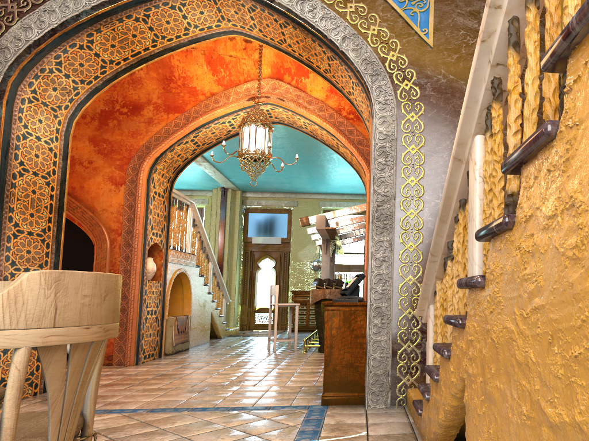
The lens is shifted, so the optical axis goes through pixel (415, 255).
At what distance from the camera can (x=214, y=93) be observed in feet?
26.6

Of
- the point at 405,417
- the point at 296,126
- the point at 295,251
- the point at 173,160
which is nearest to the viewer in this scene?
the point at 405,417

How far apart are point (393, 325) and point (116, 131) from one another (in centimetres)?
614

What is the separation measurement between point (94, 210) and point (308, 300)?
25.7 feet

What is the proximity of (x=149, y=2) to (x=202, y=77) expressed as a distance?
2.95 meters

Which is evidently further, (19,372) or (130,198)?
(130,198)

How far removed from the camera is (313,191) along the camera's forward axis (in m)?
15.6

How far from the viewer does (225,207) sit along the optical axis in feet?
49.3

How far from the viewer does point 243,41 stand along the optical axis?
7700mm

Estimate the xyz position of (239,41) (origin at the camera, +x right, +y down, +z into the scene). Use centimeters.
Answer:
(-278, -337, 771)

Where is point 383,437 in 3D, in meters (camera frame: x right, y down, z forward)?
(-0.20, 1.42, 3.83)

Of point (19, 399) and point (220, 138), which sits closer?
point (19, 399)

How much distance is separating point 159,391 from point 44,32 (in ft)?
12.8

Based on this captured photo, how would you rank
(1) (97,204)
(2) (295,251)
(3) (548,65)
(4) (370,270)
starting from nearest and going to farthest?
(3) (548,65) < (4) (370,270) < (1) (97,204) < (2) (295,251)

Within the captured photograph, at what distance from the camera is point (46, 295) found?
1.37m

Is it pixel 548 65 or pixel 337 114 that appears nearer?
pixel 548 65

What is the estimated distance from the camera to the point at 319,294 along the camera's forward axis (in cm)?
928

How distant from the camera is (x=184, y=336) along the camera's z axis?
32.0 ft

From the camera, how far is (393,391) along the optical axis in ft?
16.2

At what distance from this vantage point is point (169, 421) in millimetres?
4276

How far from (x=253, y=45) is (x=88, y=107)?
2847mm

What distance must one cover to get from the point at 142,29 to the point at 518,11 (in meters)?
5.15

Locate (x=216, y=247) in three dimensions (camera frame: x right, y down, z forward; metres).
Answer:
(-5.99, -0.24, 14.95)
